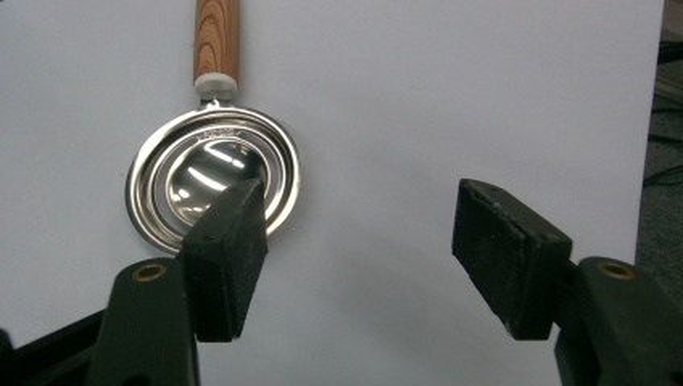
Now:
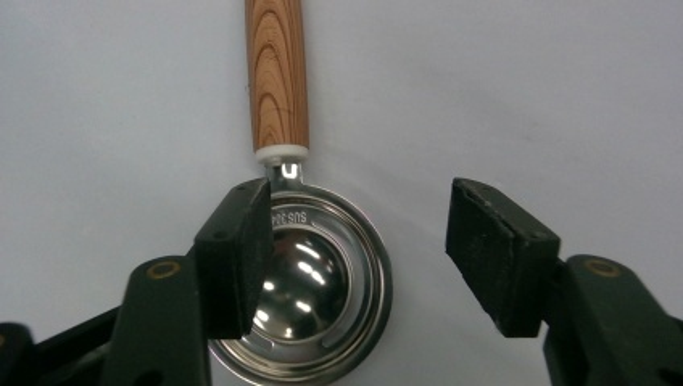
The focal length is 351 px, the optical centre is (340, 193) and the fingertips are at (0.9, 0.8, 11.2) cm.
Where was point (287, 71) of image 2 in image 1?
[223, 30]
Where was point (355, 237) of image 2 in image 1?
[275, 149]
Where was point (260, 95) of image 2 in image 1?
[200, 45]
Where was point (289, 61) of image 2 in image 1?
[225, 26]
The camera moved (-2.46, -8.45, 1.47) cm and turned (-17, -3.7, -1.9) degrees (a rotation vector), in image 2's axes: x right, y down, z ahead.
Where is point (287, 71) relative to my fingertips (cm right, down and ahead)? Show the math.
Match in image 1: (223, 30)
Lens distortion: small
Without the rotation = (223, 30) rotated by (17, 3.7, 1.9) degrees = (234, -121)
Disparity in y = -121 - 71 = -192 px
Pixels from centre = -121 - 193 = -314 px
Depth = (focal length × move down - pixels from centre × move ahead) / disparity = (351 × (-8.45) - (-314) × 1.47) / (-192) = (-2965.95 - (-461.58)) / (-192) = -2504.37 / (-192) = 13.0 cm
Right of the camera = (x - centre x) × depth / focal length = (287 - 340) × 13.0 / 351 = -2.0 cm
Down from the camera = (y - centre y) × depth / focal length = (71 - 193) × 13.0 / 351 = -4.5 cm
Offset = (right, down, depth) - fingertips = (-2.0, -4.5, 13.0) - (0.9, 0.8, 11.2) = (-2.9, -5.3, 1.8) cm
Would closing now pinch that exact spot? no
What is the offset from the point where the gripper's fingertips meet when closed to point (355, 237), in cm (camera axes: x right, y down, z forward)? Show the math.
Match in image 1: (275, 149)
Lens distortion: small
Without the rotation = (275, 149) rotated by (17, 3.7, 1.9) degrees = (297, 35)
Disparity in y = 35 - 237 = -202 px
Pixels from centre = 35 - 193 = -158 px
Depth = (focal length × move down - pixels from centre × move ahead) / disparity = (351 × (-8.45) - (-158) × 1.47) / (-202) = (-2965.95 - (-232.26)) / (-202) = -2733.69 / (-202) = 13.5 cm
Right of the camera = (x - centre x) × depth / focal length = (355 - 340) × 13.5 / 351 = 0.6 cm
Down from the camera = (y - centre y) × depth / focal length = (237 - 193) × 13.5 / 351 = 1.7 cm
Offset = (right, down, depth) - fingertips = (0.6, 1.7, 13.5) - (0.9, 0.8, 11.2) = (-0.3, 0.9, 2.3) cm
Would closing now pinch that exact spot? no
